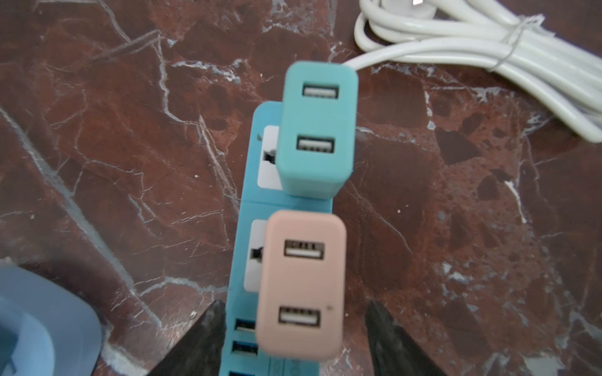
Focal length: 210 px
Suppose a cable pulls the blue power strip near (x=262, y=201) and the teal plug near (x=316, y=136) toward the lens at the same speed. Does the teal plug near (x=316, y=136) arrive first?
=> yes
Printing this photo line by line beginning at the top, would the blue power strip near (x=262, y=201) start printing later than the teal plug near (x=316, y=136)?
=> yes
